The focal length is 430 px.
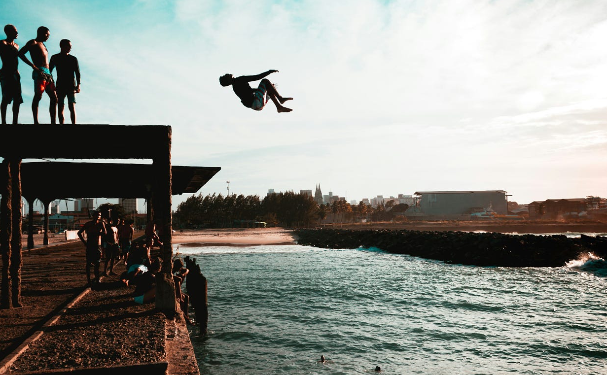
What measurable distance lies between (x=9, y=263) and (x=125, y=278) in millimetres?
3180

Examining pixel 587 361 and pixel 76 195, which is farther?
pixel 76 195

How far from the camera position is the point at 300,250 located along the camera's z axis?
43.9 meters

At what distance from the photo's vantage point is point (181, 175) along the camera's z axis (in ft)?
46.7

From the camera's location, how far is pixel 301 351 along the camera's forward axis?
10137 mm

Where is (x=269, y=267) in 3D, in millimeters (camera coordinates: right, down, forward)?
(-2210, 5186, 27708)

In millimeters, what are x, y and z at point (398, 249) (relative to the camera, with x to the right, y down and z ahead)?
(9024, 5914, 40872)

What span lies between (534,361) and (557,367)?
457 mm

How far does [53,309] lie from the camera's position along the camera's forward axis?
8364 millimetres

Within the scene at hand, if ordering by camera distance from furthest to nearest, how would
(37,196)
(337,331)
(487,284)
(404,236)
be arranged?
(404,236)
(37,196)
(487,284)
(337,331)

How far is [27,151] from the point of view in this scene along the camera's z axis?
8448 millimetres

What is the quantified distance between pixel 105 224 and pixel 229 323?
5.05 meters

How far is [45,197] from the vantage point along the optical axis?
26.0 meters

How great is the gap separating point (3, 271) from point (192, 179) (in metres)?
7.32

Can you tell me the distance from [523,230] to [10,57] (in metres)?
82.2

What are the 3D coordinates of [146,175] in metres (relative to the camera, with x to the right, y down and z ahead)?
(-5.35, -0.41, 14.47)

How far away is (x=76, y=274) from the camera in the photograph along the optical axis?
14.2 m

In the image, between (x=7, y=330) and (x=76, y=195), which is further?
(x=76, y=195)

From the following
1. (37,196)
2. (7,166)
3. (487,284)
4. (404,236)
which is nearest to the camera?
(7,166)

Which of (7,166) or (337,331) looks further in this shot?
(337,331)

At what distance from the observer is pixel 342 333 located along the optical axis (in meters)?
11.7

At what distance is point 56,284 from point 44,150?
535cm

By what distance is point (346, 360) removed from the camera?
949 centimetres
